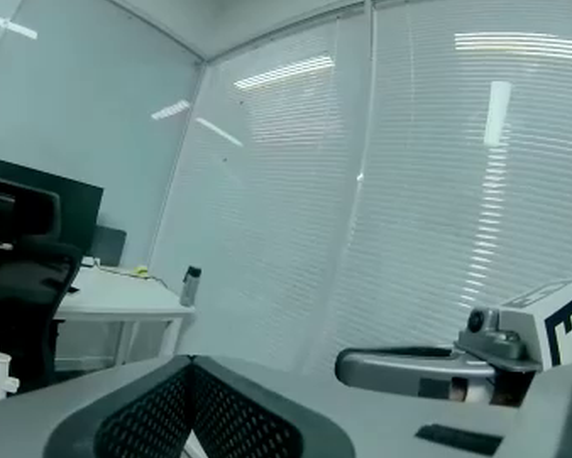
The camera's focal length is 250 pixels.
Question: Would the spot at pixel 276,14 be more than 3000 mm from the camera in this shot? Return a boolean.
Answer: False

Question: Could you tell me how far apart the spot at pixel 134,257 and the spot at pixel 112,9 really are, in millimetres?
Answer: The direct distance between the spot at pixel 134,257 and the spot at pixel 112,9 works out to 1636 mm.

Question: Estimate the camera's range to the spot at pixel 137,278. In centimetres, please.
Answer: The distance from the camera to the spot at pixel 137,278 is 130.4 cm.

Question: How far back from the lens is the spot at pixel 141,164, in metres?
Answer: Seen from the camera, the spot at pixel 141,164 lies at a depth of 1.396 m.

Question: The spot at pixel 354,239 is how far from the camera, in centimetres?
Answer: The distance between the lens and the spot at pixel 354,239 is 95.7 cm.

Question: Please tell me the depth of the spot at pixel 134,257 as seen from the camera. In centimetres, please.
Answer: The distance between the lens and the spot at pixel 134,257 is 144.7 cm.

